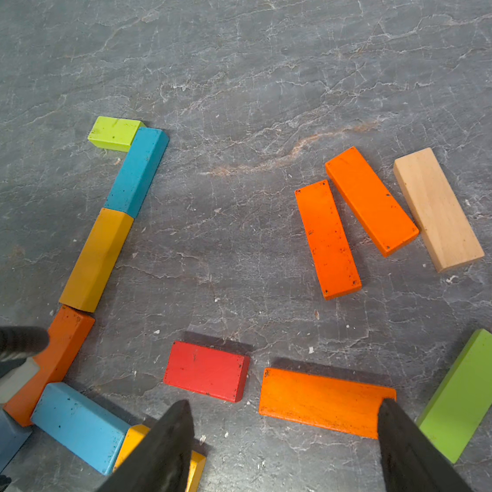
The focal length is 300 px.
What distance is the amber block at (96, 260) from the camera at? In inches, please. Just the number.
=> 10.8
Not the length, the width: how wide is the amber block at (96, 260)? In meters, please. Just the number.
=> 0.032
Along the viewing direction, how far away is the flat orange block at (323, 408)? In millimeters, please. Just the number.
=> 197
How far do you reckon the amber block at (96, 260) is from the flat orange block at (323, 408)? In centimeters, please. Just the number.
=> 23.5
